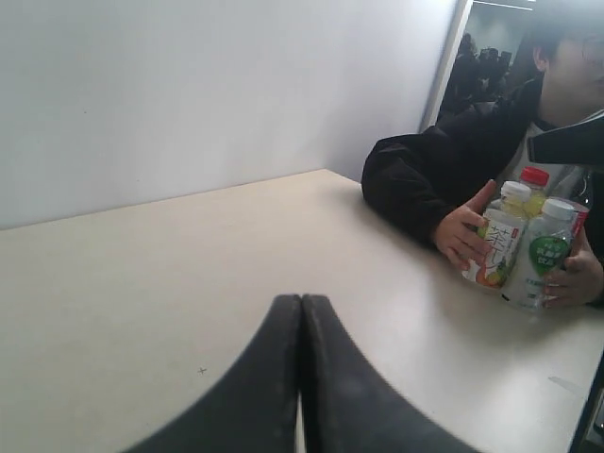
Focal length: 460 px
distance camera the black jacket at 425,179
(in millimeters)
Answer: 893 millimeters.
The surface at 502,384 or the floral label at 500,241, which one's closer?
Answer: The surface at 502,384.
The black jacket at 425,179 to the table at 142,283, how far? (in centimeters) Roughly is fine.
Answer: 55 centimeters.
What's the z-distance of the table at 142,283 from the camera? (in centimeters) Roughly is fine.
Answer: 60 centimeters.
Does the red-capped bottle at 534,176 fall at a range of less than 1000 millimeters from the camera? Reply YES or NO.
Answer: YES.
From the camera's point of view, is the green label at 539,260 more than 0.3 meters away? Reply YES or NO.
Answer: YES.
